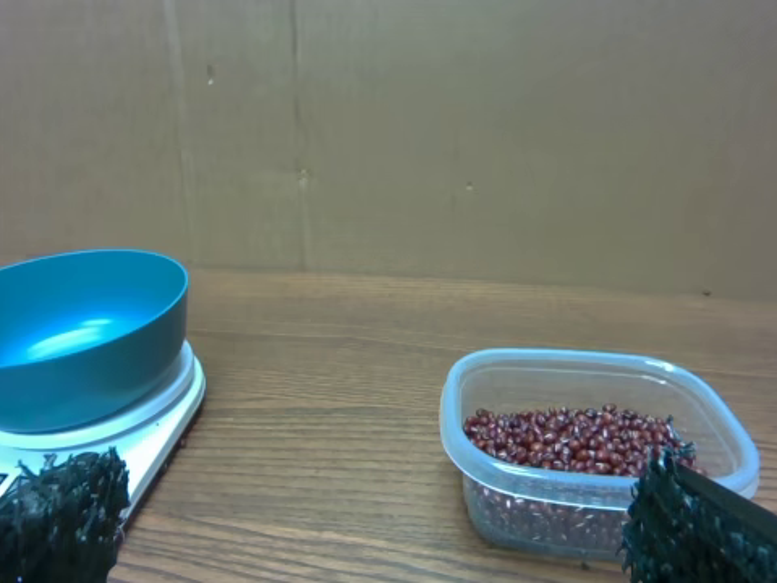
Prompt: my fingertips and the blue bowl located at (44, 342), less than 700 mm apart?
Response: Yep

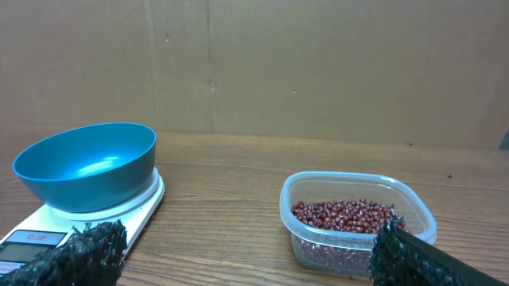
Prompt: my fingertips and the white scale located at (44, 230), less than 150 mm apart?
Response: Nope

